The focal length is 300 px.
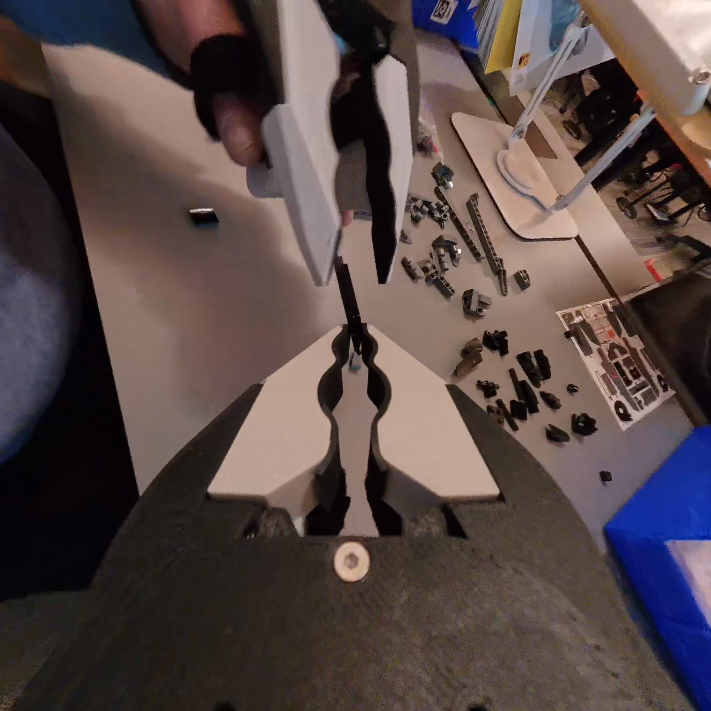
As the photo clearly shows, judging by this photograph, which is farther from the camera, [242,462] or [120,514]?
[120,514]

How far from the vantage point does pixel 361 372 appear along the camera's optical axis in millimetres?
231

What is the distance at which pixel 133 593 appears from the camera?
0.160 feet

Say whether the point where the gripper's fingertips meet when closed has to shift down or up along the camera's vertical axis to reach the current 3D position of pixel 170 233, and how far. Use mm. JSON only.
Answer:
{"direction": "up", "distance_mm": 72}

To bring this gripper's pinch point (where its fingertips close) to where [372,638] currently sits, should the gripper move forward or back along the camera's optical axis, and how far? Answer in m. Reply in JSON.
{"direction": "back", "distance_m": 0.111}

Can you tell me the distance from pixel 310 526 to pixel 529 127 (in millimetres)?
722

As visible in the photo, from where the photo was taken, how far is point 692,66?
25.2cm

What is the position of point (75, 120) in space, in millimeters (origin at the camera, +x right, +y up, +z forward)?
(-200, 167, 213)

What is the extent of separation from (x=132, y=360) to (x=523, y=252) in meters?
0.425

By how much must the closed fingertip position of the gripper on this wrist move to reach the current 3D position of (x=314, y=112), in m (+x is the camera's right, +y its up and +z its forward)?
(-0.016, 0.076, -0.041)

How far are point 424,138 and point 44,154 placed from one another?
0.378 meters

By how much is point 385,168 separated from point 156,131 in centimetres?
21.2

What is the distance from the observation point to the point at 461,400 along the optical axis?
8.9 centimetres

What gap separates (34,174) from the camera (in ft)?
0.696

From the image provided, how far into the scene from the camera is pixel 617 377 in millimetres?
364

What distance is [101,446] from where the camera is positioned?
240 millimetres

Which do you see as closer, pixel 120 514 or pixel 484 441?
pixel 484 441

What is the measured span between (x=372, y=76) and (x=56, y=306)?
248 millimetres

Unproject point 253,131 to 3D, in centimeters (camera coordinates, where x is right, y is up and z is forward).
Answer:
(-4.5, 9.9, 13.1)

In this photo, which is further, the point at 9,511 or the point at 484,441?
the point at 9,511

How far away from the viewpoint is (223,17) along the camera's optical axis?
0.116 metres

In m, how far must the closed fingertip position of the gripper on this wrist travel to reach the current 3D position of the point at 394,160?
0.083

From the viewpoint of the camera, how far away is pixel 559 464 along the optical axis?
0.276m

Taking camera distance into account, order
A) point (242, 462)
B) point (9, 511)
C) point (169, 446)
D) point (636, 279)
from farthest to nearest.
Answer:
point (636, 279) > point (9, 511) > point (169, 446) > point (242, 462)

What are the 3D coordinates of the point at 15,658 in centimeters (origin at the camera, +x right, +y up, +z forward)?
(-65.2, -58.2, 57.2)

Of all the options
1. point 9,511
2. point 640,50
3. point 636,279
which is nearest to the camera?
point 9,511

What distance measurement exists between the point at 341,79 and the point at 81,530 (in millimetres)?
351
